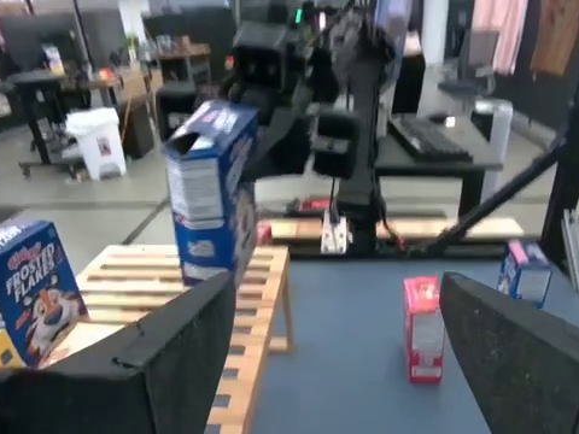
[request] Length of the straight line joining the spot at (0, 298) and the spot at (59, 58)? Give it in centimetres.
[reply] I'd say 440cm.
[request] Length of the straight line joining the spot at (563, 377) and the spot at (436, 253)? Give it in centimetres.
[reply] I'd say 73cm.
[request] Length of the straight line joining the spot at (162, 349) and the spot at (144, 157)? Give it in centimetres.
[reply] I'd say 473cm.
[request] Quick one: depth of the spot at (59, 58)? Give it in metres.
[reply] Close to 3.86m.
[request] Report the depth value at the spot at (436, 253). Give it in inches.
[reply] I'd say 29in.
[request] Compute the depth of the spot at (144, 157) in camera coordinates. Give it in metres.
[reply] It's about 4.46m away.
